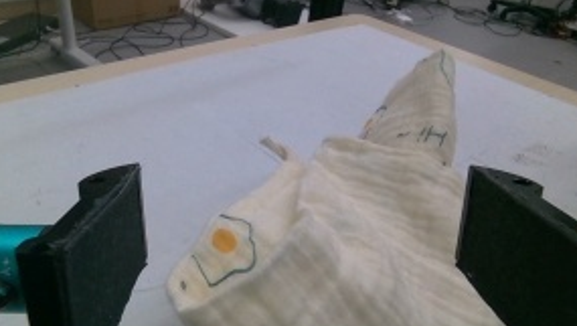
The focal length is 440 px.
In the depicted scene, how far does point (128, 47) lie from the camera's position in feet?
6.747

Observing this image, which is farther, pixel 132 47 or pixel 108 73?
pixel 132 47

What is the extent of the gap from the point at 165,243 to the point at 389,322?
0.468 feet

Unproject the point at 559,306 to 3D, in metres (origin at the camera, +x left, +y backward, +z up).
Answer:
(-0.043, -0.072, -0.023)

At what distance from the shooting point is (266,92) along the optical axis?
0.403 m

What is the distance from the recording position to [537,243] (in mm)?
78

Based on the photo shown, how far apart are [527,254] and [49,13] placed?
8.103 feet

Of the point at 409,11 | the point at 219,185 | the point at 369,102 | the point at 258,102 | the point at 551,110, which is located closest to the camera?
the point at 219,185

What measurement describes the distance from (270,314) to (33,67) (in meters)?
2.032

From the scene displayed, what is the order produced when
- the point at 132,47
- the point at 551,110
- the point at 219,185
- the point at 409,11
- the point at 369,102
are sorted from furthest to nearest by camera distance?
1. the point at 409,11
2. the point at 132,47
3. the point at 551,110
4. the point at 369,102
5. the point at 219,185

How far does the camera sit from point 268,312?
0.124 m

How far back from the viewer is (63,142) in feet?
0.978

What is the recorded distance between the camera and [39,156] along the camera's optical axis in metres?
0.282

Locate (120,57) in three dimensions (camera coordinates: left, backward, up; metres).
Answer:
(0.764, -1.944, 0.478)

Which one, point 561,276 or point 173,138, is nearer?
point 561,276

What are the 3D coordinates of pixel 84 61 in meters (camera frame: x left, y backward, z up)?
(0.831, -1.727, 0.412)

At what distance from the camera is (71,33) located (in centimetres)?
177.0

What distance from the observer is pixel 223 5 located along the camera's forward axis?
2.559 meters

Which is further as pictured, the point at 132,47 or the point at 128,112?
the point at 132,47

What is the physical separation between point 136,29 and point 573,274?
8.087 feet

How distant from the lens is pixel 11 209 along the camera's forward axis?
239mm

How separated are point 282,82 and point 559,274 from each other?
0.367 meters

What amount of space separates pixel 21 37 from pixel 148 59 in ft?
6.147
